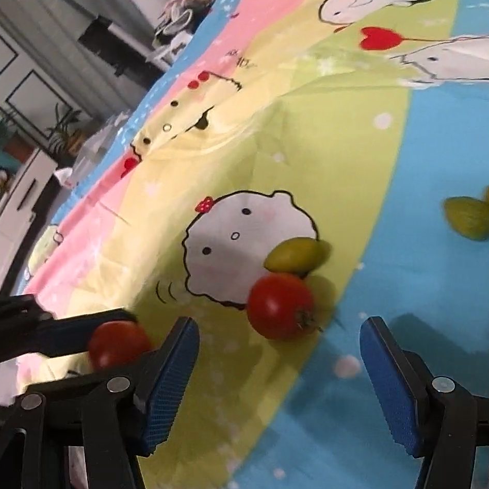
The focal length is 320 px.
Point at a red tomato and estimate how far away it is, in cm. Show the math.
Location: (279, 302)
Edges: (246, 308), (314, 303)
Span in pixels = √((314 − 246)² + (308 − 303)²) = 68 px
Real span ≈ 3.2 cm
Depth = focal length × real span / span in pixels = 320 × 3.2 / 68 = 15.1 cm
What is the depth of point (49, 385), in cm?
8.6
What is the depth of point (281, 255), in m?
0.165
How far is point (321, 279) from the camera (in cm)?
16.3
